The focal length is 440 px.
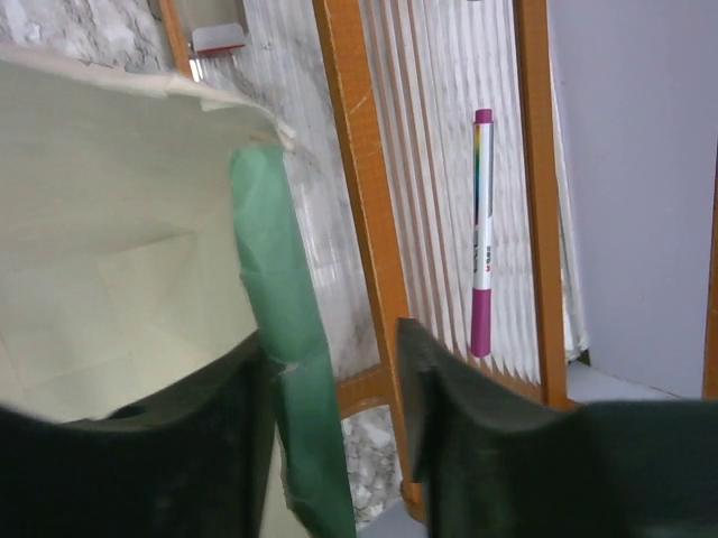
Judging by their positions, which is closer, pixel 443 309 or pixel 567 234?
pixel 443 309

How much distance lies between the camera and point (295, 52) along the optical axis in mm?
338

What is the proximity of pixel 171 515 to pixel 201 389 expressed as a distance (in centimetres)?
2.7

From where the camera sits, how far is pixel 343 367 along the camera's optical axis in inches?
16.16

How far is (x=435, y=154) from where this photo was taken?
0.426 metres

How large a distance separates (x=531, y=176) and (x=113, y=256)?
275 millimetres

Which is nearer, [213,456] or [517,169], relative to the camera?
[213,456]

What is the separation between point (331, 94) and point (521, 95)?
12.3 cm

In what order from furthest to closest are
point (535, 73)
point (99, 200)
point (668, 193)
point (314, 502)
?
point (668, 193), point (99, 200), point (535, 73), point (314, 502)

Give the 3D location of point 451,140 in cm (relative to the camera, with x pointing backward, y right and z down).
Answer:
(-43.4, 8.9, -12.8)

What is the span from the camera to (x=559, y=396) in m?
0.318

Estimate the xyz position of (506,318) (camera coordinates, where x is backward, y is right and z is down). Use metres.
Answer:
(-0.506, 0.167, 0.055)

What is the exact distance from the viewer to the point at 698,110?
40.5 cm

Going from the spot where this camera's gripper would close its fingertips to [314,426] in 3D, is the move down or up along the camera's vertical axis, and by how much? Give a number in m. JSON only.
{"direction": "down", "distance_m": 0.020}

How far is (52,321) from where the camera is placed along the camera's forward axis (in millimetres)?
281

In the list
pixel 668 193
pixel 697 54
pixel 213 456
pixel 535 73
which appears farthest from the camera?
pixel 668 193

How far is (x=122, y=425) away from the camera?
0.060 meters

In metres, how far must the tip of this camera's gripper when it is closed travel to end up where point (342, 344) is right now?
0.262

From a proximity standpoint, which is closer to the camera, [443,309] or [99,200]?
[99,200]

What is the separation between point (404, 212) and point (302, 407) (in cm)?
32.3

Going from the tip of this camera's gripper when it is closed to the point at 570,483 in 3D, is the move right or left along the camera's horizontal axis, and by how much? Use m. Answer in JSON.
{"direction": "right", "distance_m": 0.025}

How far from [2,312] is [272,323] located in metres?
0.257

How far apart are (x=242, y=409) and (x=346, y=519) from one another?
0.052 meters

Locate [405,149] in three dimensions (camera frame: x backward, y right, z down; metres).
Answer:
(-0.405, 0.041, -0.112)

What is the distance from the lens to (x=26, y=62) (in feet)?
0.833

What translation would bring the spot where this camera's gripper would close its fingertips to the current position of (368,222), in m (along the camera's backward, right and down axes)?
(-0.064, 0.010, -0.042)

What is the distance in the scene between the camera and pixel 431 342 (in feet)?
0.381
